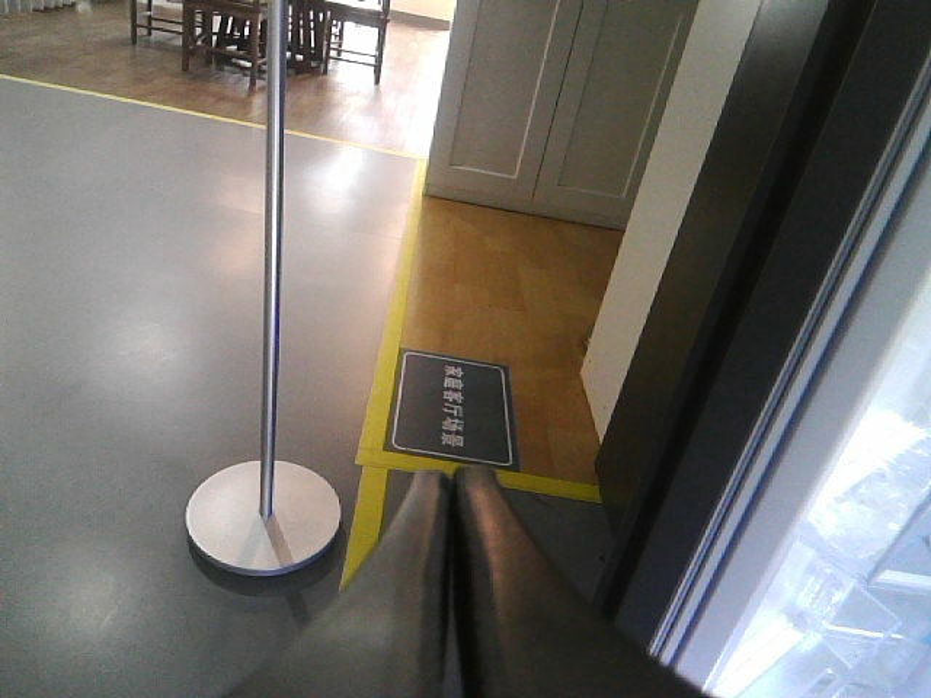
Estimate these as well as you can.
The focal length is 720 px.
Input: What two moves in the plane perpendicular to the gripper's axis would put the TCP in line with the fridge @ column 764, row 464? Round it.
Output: 0.22 m to the right, 0.19 m down
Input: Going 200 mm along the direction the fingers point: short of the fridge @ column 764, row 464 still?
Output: yes
